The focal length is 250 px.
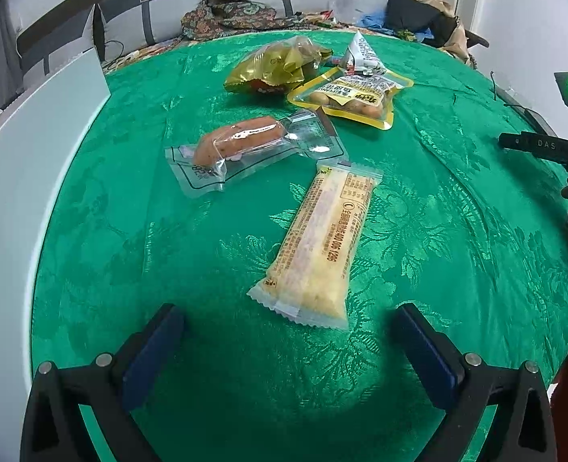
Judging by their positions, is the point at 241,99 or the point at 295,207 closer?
the point at 295,207

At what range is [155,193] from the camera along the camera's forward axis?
0.515ft

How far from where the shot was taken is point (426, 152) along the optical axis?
0.595 ft

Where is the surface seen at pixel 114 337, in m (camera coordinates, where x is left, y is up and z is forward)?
(0.091, -0.057, 0.101)

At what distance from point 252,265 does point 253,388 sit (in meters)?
0.061

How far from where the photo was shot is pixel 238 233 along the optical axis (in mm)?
138

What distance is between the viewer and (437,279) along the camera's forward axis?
0.118 meters

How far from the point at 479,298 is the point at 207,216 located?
0.172 meters

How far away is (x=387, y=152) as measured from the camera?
7.07 inches

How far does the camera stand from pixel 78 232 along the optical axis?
0.140m

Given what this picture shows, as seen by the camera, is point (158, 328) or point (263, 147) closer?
point (158, 328)

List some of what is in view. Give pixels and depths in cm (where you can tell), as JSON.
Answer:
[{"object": "yellow-edged pouch", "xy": [356, 99], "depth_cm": 18.7}, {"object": "pale yellow snack bar", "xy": [319, 248], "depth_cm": 11.6}, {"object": "gold bag", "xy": [279, 66], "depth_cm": 18.1}, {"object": "white box wall", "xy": [13, 199]}, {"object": "white packet", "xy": [360, 51], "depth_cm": 20.4}, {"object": "green tablecloth", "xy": [443, 239], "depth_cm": 13.3}]

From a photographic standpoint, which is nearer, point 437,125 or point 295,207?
point 295,207

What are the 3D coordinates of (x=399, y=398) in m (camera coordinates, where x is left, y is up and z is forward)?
(-0.053, -0.077, 0.086)

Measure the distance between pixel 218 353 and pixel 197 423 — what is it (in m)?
0.037

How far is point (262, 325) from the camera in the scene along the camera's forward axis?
4.30 inches

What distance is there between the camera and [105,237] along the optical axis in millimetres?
137

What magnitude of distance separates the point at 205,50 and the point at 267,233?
437 millimetres
